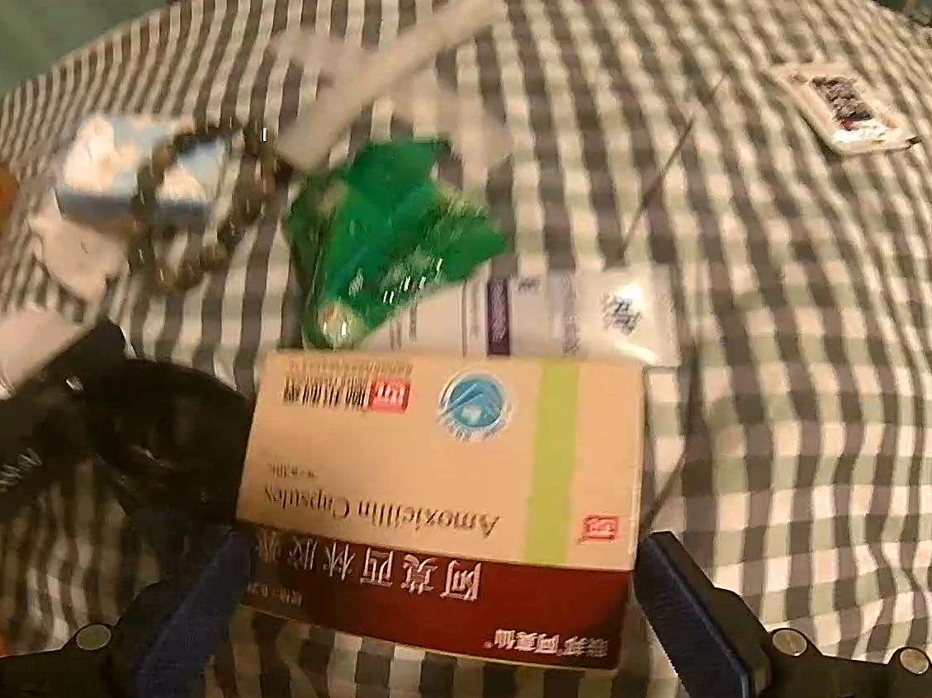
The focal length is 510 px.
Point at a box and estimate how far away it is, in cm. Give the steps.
Position in the image: (445, 505)
Opposite edges: (429, 649), (448, 356)
Size in pixels = √((448 − 429)² + (649 − 356)²) = 294 px
Real size ≈ 7.1 cm
Depth = focal length × real size / size in pixels = 510 × 7.1 / 294 = 12.3 cm
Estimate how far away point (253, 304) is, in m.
0.176
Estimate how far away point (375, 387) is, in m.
0.128
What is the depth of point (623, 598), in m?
0.100
